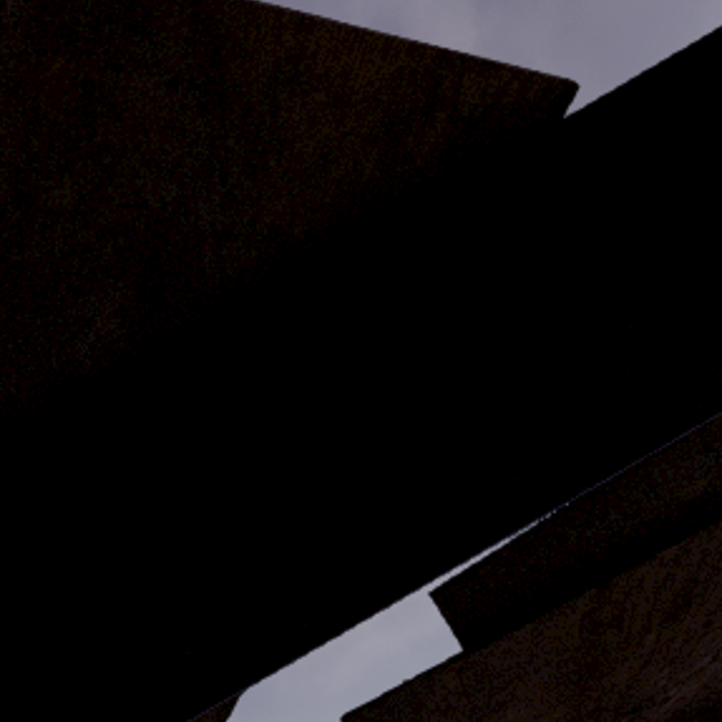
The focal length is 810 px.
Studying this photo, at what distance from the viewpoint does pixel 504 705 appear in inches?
122

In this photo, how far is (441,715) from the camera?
285 cm

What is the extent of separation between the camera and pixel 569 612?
275cm

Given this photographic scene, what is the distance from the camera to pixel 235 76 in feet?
3.22

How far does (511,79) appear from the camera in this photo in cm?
122

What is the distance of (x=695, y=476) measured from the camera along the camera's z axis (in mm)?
2661
